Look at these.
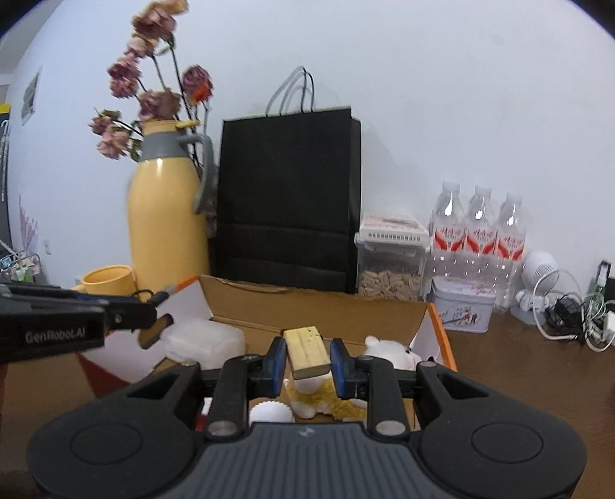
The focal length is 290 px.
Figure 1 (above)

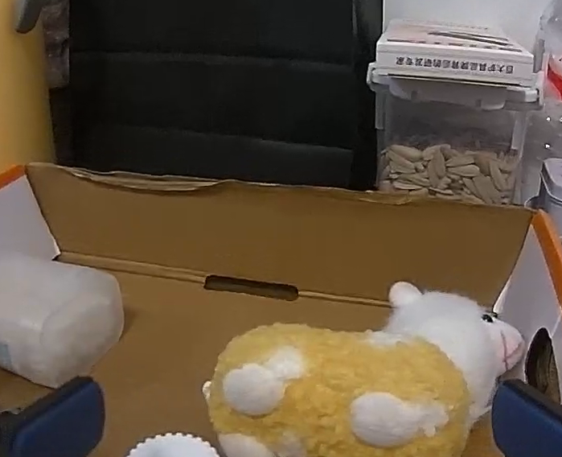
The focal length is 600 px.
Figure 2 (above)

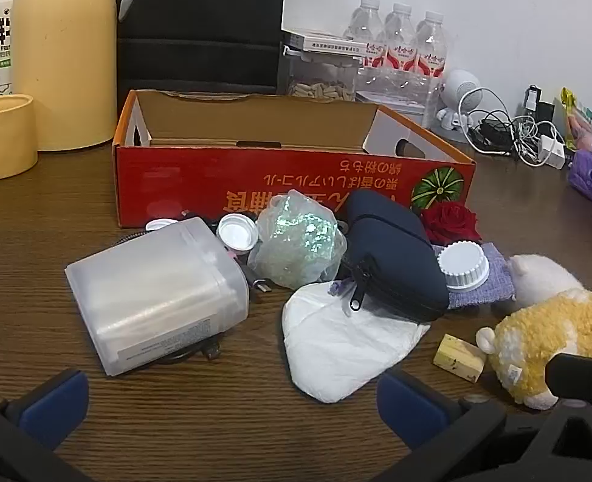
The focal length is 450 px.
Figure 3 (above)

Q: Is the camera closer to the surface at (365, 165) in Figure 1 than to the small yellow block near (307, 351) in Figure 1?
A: No.
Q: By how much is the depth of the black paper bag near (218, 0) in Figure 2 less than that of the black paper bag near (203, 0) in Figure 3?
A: 151 mm.
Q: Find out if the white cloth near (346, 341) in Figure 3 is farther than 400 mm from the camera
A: No.
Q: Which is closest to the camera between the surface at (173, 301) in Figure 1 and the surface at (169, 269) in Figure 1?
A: The surface at (173, 301) in Figure 1.
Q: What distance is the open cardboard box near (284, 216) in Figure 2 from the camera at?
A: Roughly 339 mm.
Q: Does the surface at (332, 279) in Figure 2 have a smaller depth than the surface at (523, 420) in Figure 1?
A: No.
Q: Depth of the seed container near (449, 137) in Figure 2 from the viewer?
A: Roughly 389 mm.
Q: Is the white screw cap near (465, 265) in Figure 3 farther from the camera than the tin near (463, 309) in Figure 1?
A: No.
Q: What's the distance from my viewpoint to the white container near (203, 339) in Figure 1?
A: Roughly 292 mm.
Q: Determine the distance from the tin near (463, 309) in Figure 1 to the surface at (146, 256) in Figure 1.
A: Roughly 493 mm.
